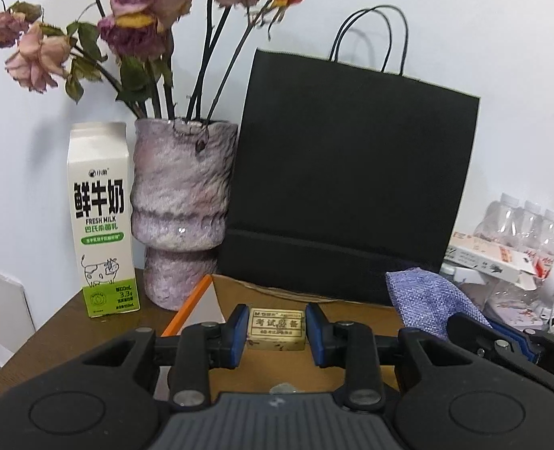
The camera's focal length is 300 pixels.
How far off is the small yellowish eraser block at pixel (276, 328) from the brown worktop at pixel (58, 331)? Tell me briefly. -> Approximately 30.8 centimeters.
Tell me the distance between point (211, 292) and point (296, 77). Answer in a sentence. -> I get 24.8 centimeters.
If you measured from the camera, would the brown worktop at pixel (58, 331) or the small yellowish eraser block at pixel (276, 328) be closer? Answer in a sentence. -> It looks like the small yellowish eraser block is nearer.
